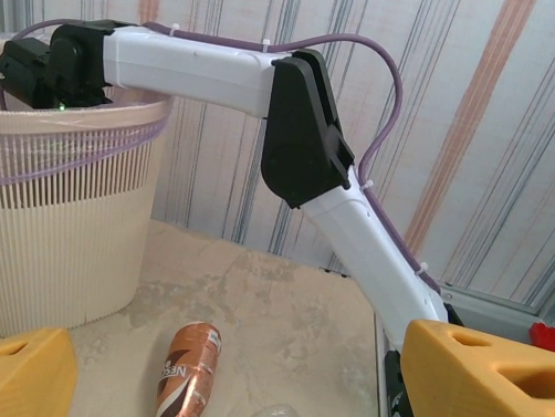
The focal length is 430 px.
If someone accidentally deleted half the image and the beige ribbed plastic bin at [52, 187] vanished, which half went, right or left? left
Suppose you stand behind the camera facing the same way. Which shoulder, left or right, is the beige ribbed plastic bin at [52, 187] closer to? left
If you had to nudge the brown bottle at [195, 350] into the gripper's reach, which direction, left or right, in the camera frame would you nudge it? right
